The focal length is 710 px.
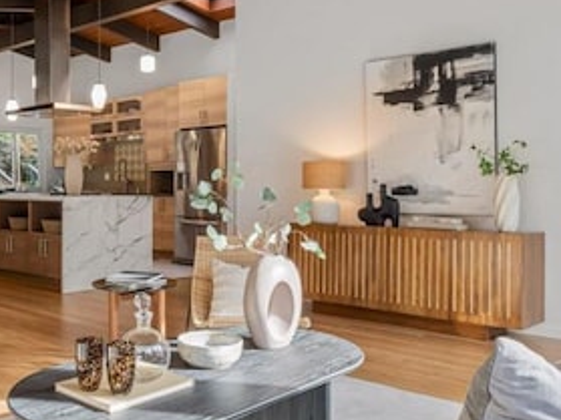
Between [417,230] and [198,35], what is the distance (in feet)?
17.7

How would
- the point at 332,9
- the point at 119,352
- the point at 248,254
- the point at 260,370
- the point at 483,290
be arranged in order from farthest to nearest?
the point at 332,9, the point at 483,290, the point at 248,254, the point at 260,370, the point at 119,352

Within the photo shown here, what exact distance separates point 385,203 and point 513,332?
1.21 m

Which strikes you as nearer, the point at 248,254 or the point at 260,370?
the point at 260,370

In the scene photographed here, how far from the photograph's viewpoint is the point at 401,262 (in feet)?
17.3

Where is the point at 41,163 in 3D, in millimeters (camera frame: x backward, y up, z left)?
(-11239, 762, 3931)

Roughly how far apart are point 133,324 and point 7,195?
348 cm

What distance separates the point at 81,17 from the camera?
8.19 meters

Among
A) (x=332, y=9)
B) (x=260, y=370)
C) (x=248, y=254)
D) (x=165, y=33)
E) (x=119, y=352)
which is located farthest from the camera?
(x=165, y=33)

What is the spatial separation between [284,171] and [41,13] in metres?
3.67

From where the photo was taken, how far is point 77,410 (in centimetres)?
195

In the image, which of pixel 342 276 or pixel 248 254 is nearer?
pixel 248 254

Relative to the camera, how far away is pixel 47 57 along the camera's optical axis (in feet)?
25.0

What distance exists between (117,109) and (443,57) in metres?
6.13

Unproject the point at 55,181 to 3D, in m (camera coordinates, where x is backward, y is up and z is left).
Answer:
(-11.26, 0.46, 3.69)

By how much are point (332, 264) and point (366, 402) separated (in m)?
2.17

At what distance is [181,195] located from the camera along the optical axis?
352 inches

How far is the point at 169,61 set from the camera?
391 inches

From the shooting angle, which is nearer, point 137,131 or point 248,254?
point 248,254

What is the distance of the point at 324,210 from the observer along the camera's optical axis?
5.77 metres

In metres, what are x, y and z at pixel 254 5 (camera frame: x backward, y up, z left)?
(-6.38, 1.83, 0.25)

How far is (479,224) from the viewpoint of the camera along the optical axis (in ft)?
17.3

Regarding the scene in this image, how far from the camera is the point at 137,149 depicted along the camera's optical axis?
9964mm
